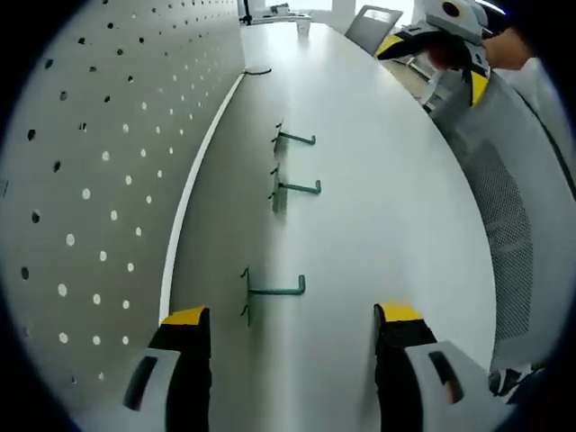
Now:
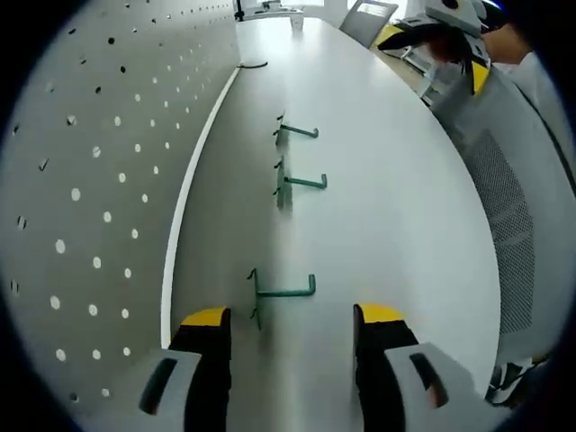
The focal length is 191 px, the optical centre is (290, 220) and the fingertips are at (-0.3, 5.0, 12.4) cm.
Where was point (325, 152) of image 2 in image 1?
[322, 158]
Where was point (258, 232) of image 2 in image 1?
[253, 234]
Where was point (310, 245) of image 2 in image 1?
[302, 247]
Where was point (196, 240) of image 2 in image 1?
[195, 240]
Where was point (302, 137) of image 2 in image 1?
[300, 144]
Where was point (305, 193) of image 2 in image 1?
[300, 198]
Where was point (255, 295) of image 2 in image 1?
[247, 292]
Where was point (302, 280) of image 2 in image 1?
[293, 280]
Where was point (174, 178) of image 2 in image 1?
[176, 182]
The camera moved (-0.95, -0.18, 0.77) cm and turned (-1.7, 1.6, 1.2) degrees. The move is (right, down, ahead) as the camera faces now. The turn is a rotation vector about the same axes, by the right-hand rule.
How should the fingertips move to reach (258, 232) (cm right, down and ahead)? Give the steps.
In image 1: (253, 234)
Lens distortion: small
Corrected for the turn = (253, 234) rotated by (1.7, -1.6, -1.2) degrees = (248, 229)
Shift in x = 248 - 258 = -10 px
Pixels from centre = 248 - 290 = -42 px
Depth = (focal length × move right - pixels from centre × move ahead) / shift = (191 × (-0.95) - (-42) × 0.77) / (-10) = (-181.45 - (-32.34)) / (-10) = -149.11 / (-10) = 14.9 cm
Right of the camera = (x - centre x) × depth / focal length = (258 - 290) × 14.9 / 191 = -2.5 cm
Down from the camera = (y - centre y) × depth / focal length = (232 - 220) × 14.9 / 191 = 0.9 cm
Offset = (right, down, depth) - fingertips = (-2.5, 0.9, 14.9) - (-0.3, 5.0, 12.4) = (-2.2, -4.1, 2.5) cm
Is that point where the fingertips would close? no
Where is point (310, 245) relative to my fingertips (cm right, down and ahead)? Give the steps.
In image 1: (302, 247)
Lens distortion: small
Corrected for the turn = (302, 247) rotated by (1.7, -1.6, -1.2) degrees = (297, 241)
Shift in x = 297 - 310 = -13 px
Pixels from centre = 297 - 290 = 7 px
Depth = (focal length × move right - pixels from centre × move ahead) / shift = (191 × (-0.95) - 7 × 0.77) / (-13) = (-181.45 - 5.39) / (-13) = -186.84 / (-13) = 14.4 cm
Right of the camera = (x - centre x) × depth / focal length = (310 - 290) × 14.4 / 191 = 1.5 cm
Down from the camera = (y - centre y) × depth / focal length = (245 - 220) × 14.4 / 191 = 1.9 cm
Offset = (right, down, depth) - fingertips = (1.5, 1.9, 14.4) - (-0.3, 5.0, 12.4) = (1.8, -3.1, 2.0) cm
Is that point where the fingertips would close? no
